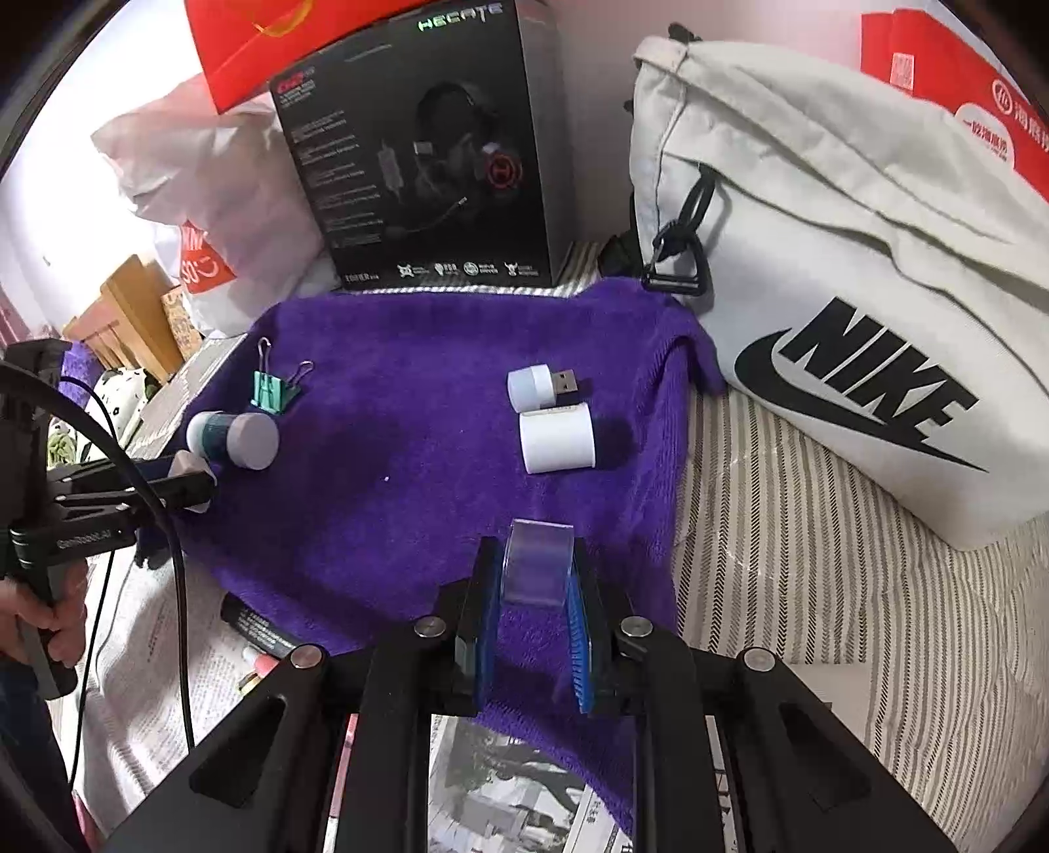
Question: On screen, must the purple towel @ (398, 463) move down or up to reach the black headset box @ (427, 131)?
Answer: up

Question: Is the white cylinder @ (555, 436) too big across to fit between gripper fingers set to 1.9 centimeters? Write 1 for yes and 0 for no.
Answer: 1

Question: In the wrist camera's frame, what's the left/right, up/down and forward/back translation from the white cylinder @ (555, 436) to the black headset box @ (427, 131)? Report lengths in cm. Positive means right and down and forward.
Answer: -8.1, -21.0, 3.2

